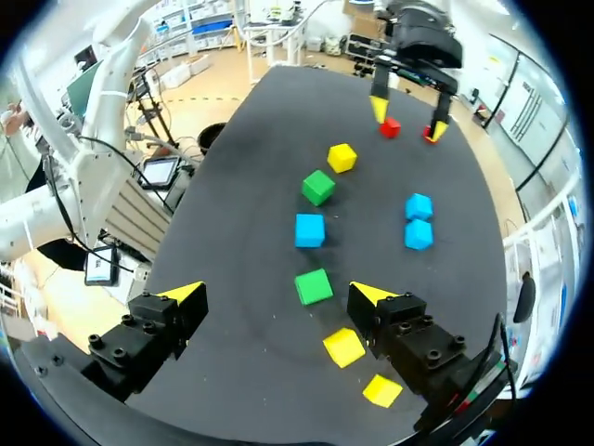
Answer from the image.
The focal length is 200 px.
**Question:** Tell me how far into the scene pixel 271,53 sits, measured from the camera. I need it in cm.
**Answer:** 205.6 cm

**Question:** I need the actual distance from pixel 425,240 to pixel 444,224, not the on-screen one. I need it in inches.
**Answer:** 3.9 in

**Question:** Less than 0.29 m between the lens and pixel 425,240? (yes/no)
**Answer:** yes

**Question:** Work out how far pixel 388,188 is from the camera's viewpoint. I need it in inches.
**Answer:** 11.1 in

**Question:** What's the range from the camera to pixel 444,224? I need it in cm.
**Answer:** 25.3 cm

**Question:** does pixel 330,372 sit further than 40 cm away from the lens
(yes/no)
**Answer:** no

